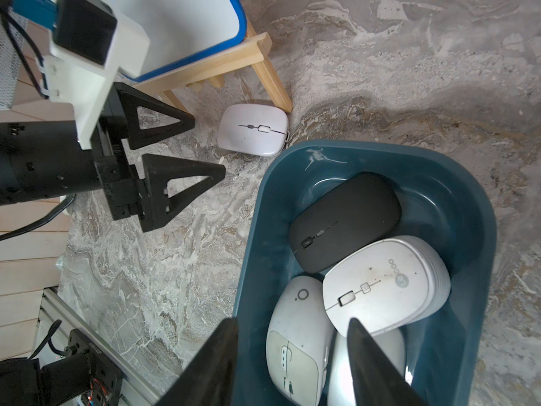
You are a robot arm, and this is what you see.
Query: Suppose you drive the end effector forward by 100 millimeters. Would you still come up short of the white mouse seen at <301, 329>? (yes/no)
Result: No
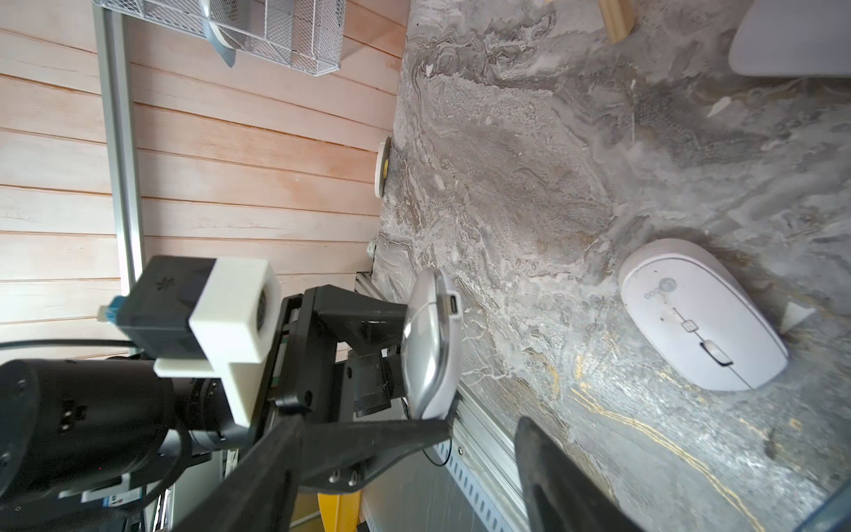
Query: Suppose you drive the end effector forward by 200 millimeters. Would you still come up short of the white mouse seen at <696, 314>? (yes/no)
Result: No
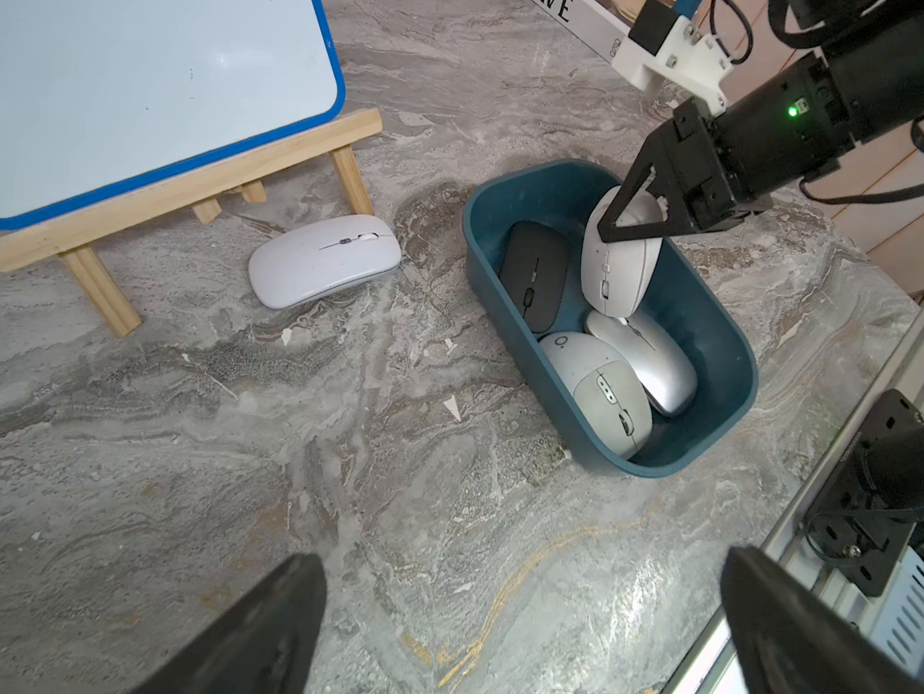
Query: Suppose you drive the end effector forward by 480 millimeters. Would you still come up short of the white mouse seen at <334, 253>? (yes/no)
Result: No
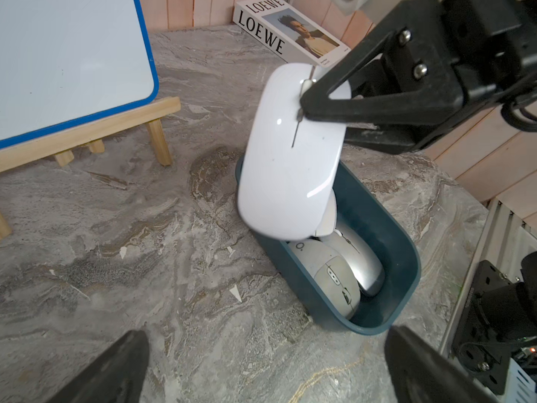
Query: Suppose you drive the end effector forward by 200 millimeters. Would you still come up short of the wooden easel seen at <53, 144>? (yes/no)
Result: No
